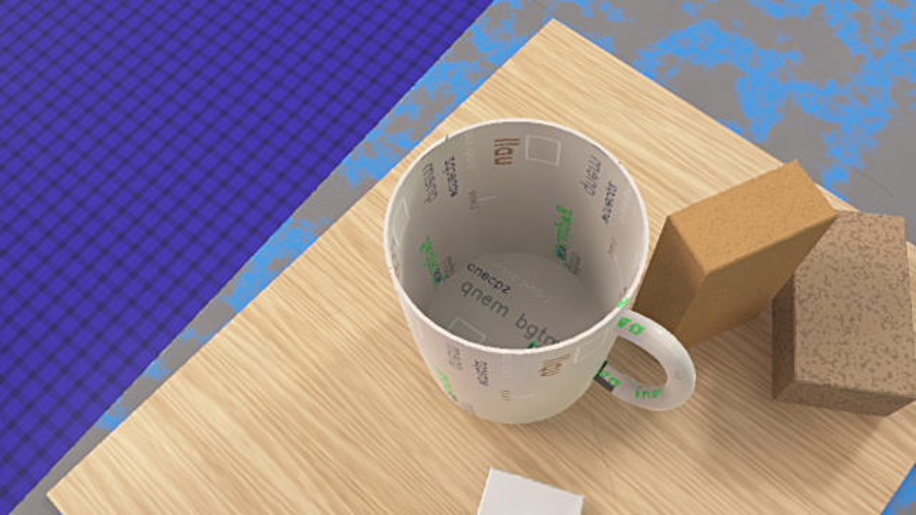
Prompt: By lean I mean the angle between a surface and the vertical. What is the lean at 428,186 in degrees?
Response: 0 deg.

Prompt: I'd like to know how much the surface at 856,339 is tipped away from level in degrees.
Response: 0 deg.

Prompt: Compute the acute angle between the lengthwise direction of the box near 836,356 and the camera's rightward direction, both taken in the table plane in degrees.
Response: 80 deg.

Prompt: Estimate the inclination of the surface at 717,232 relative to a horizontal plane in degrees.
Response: 0 deg.

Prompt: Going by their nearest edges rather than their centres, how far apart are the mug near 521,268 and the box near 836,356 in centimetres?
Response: 5.4 centimeters.

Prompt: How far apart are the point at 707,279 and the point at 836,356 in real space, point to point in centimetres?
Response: 9.2 centimeters.

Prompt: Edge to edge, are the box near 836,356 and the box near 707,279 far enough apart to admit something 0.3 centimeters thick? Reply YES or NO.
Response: YES.

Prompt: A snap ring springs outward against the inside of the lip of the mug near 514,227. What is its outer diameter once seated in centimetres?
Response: 9.1 centimeters.

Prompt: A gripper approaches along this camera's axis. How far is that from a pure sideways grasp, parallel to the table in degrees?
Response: 64 deg.

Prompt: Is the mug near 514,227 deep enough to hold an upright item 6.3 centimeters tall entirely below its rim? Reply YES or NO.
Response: YES.

